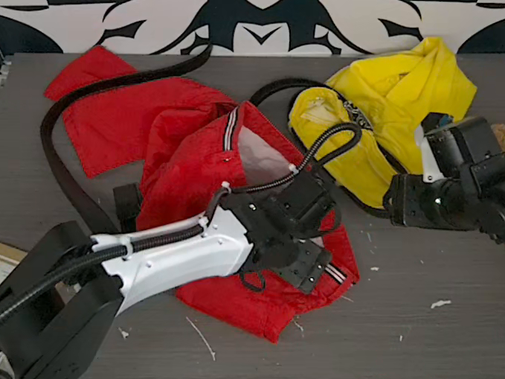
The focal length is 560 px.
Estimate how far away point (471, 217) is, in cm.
58.2
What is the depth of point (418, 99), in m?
1.06
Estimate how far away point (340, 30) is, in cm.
122.3
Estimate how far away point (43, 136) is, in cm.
107.4
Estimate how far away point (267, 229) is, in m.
0.62
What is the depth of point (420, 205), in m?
0.70
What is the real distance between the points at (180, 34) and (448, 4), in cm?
56.5
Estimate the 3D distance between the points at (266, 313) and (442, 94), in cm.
53.8
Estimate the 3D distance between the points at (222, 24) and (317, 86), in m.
0.26
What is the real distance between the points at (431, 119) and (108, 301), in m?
0.47
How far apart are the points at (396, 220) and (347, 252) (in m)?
0.23
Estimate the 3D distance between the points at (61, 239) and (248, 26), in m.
0.79
